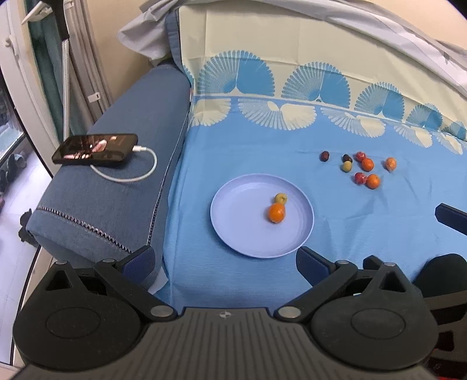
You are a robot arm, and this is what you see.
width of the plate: 7.9 inches
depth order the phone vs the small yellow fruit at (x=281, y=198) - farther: the small yellow fruit
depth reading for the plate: 17.5 inches
